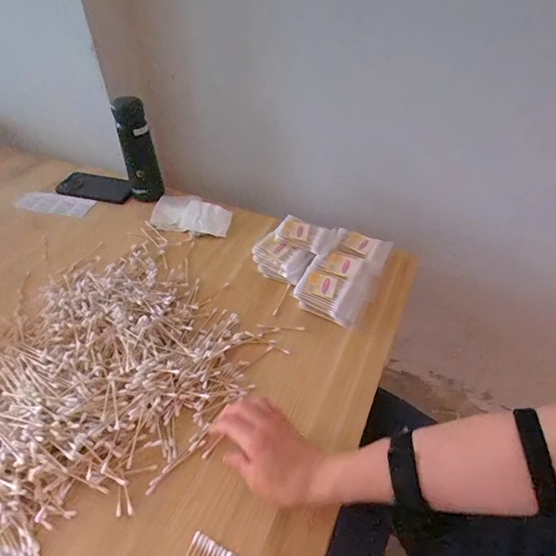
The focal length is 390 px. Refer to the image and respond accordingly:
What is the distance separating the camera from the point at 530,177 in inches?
19.73

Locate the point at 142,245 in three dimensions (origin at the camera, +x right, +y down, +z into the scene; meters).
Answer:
(-0.229, -0.054, 0.662)

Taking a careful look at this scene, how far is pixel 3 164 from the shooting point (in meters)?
0.865

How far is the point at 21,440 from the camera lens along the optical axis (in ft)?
1.351

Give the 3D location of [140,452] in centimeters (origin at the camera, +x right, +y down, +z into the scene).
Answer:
(-15.1, 19.2, 43.0)

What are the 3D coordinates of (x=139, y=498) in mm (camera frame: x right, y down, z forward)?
(-142, 227, 403)

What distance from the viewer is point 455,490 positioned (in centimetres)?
32.6

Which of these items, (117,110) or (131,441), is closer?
(131,441)

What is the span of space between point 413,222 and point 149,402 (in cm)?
49.8

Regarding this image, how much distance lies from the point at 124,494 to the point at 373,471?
0.254 metres

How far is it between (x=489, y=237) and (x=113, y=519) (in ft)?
2.102

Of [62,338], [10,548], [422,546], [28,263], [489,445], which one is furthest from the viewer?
[28,263]

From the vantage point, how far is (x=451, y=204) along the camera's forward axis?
0.606 meters

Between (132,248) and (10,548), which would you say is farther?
(132,248)

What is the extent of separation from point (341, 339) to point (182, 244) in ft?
1.029

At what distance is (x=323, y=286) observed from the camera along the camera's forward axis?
0.540m

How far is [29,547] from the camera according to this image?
1.212ft

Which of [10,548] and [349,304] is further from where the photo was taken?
[349,304]

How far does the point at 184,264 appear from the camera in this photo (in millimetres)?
640

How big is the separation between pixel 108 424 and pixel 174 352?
0.109m

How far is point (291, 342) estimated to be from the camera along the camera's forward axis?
541mm

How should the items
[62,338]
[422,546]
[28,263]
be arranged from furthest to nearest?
[28,263], [62,338], [422,546]

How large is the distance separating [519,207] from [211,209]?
1.572 ft
